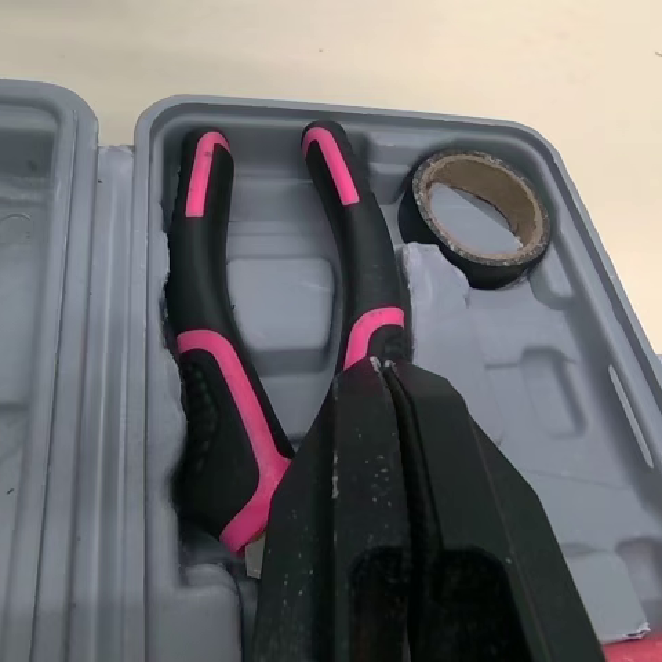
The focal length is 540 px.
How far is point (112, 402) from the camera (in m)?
0.10
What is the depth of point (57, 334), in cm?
10.0
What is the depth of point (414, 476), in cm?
6.4
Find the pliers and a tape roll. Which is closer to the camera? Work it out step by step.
Pliers: pixel (237, 454), depth ≈ 9.7 cm
Tape roll: pixel (476, 173), depth ≈ 15.7 cm
Comparison: 9.7 < 15.7
Closer to the camera: pliers
